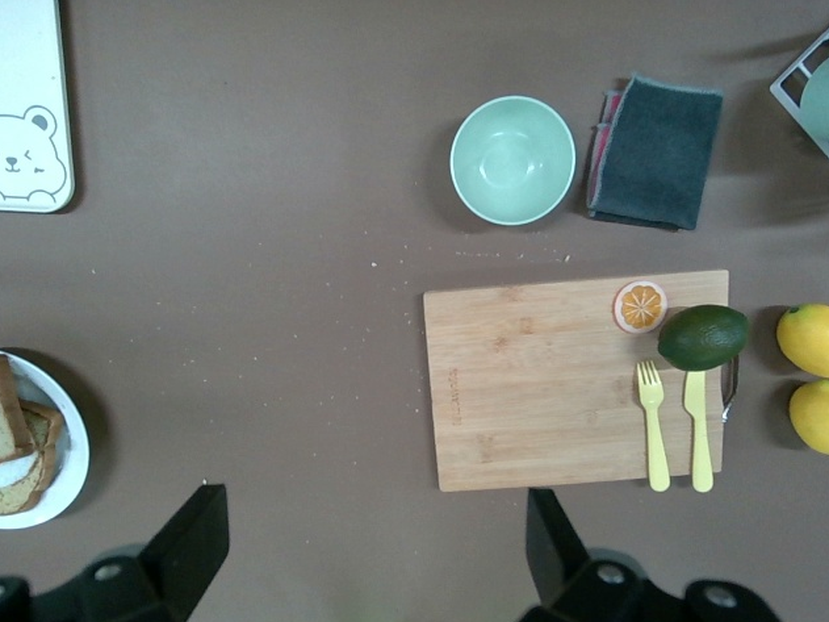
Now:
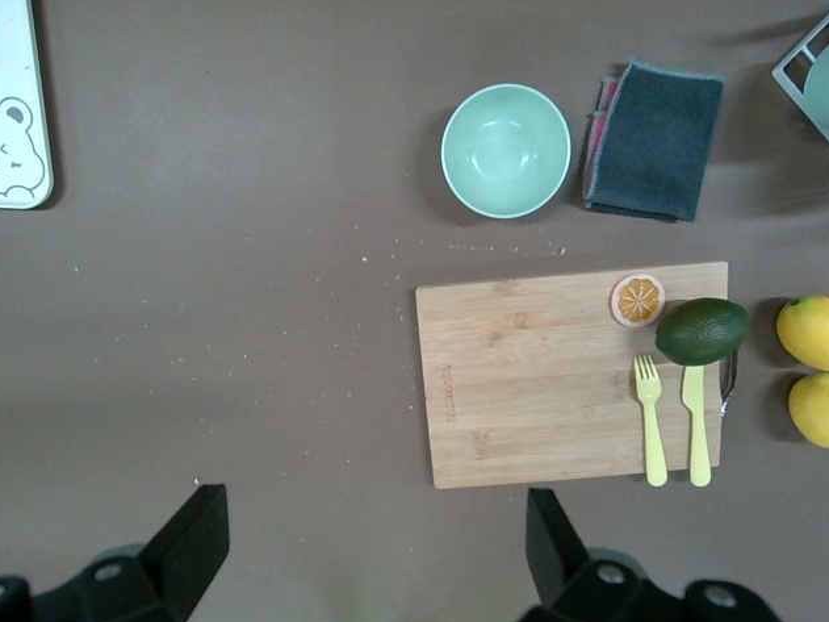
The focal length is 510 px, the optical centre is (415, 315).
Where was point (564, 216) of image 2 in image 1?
[568, 224]
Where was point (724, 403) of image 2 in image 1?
[726, 409]
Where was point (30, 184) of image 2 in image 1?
[52, 189]
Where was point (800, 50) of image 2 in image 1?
[797, 66]
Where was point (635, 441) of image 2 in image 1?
[637, 445]
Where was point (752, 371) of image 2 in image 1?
[753, 378]
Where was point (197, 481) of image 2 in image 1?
[205, 482]
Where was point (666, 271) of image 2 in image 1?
[668, 278]
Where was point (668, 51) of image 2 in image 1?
[669, 67]
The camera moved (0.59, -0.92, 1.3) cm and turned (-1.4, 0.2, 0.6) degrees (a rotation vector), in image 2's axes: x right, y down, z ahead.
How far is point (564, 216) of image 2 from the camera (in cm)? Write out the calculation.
Same point in image 1: (568, 224)
Lens distortion: small
With the camera's turn undone = (568, 224) rotated by (1.4, -0.2, -0.6) degrees = (566, 210)
Parallax in y = 210 − 216 = -6 px, too small to triangulate
Depth ≈ 53.0 cm
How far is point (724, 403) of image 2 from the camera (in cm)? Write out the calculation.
Same point in image 1: (726, 409)
Lens distortion: small
With the camera's turn undone = (726, 409) rotated by (1.4, -0.2, -0.6) degrees = (723, 393)
Parallax in y = 393 − 403 = -10 px
Pixels from centre = 393 − 315 = 78 px
Depth = (focal length × move down − pixels from centre × move ahead) ÷ parallax = (510 × (-0.92) − 78 × 1.3) ÷ (-10) = (-469.2 − 101.4) ÷ (-10) = -570.6 ÷ (-10) = 57.1 cm
